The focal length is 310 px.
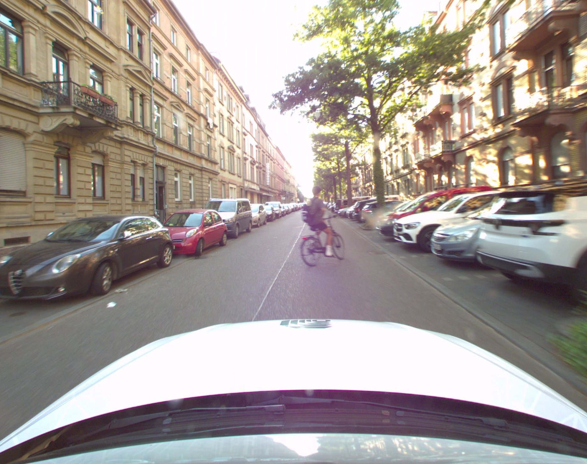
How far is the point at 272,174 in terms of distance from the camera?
66.4 metres

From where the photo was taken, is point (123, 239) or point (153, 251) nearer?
point (123, 239)

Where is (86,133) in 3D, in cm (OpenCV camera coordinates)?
(-833, -394, 1225)

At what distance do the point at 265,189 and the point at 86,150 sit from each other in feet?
142

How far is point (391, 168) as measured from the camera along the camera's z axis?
4178cm

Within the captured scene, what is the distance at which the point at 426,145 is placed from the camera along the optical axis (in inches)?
1103

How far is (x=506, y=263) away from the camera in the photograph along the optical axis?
14.8 feet

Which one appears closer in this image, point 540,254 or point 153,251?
point 540,254

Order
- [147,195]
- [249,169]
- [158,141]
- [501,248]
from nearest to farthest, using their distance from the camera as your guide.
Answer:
[501,248]
[147,195]
[158,141]
[249,169]

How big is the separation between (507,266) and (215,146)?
27671 mm

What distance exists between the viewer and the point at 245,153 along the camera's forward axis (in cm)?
4117

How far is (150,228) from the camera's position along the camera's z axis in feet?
25.4

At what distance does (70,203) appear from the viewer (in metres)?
12.1

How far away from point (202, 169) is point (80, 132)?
42.4 ft

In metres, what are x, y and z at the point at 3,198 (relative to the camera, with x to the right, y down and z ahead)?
(-8.79, -1.05, 9.50)

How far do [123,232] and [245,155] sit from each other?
36.3 meters

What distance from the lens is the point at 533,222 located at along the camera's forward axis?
4097 mm

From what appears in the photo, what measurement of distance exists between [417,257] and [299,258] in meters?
3.19

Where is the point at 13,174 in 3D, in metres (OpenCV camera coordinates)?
(-8.96, -1.85, 9.93)

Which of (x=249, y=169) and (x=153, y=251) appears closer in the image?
(x=153, y=251)

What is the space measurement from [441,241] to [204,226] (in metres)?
7.41

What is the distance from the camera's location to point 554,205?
3.95 meters

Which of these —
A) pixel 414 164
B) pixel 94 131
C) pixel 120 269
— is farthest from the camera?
pixel 414 164
